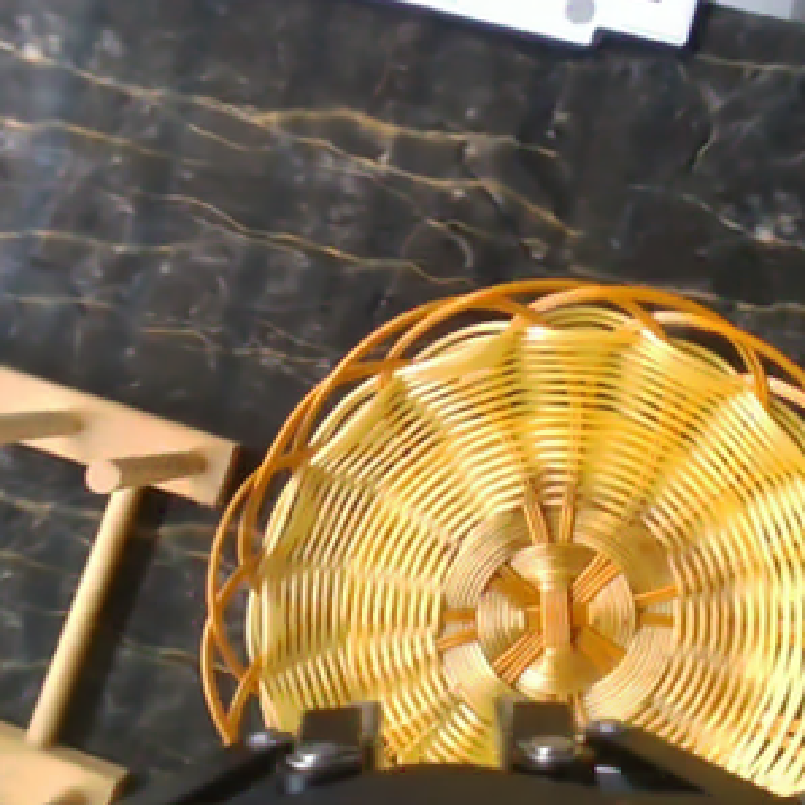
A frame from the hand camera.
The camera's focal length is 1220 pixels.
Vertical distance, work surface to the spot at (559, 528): 1.8 centimeters
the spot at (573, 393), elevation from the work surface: 2.2 centimeters
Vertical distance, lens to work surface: 40.9 centimeters
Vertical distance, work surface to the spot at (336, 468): 2.8 centimeters
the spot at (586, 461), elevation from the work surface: 1.8 centimeters
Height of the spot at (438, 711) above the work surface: 2.4 centimeters
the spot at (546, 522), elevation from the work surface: 1.8 centimeters
